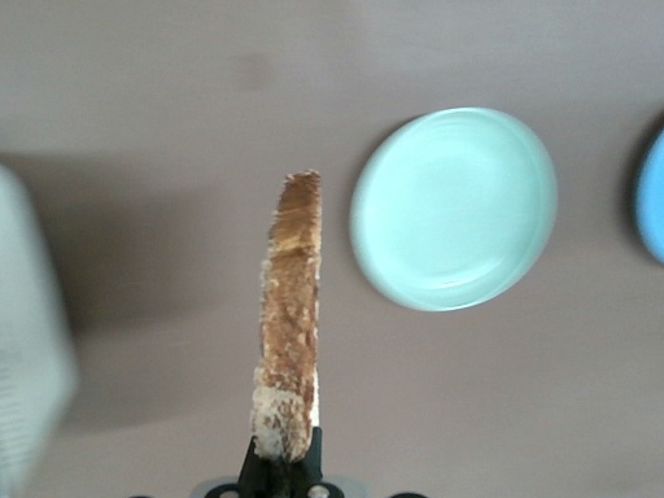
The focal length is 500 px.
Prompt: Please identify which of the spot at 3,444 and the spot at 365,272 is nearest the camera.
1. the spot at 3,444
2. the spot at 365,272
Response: 1. the spot at 3,444

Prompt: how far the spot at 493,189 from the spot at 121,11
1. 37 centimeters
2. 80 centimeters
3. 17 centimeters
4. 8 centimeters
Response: 1. 37 centimeters

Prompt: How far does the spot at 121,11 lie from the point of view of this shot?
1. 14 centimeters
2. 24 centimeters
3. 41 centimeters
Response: 3. 41 centimeters

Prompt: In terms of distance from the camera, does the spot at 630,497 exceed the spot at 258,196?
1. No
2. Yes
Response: 2. Yes

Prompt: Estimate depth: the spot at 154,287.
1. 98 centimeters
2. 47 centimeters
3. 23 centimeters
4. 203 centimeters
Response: 2. 47 centimeters

